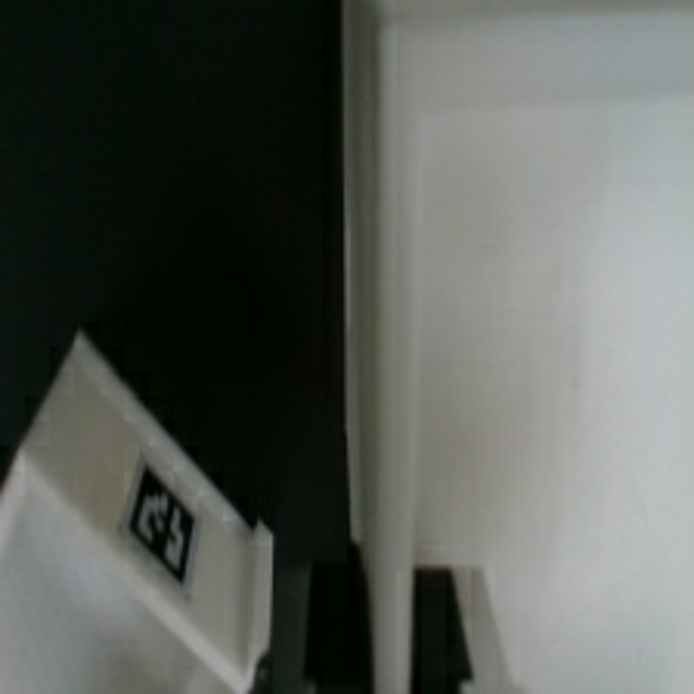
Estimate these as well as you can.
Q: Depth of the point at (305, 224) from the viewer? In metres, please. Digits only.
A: 0.174
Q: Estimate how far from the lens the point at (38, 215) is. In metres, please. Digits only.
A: 0.164
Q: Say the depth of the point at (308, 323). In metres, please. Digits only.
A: 0.183
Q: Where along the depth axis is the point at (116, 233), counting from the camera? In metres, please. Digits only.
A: 0.168
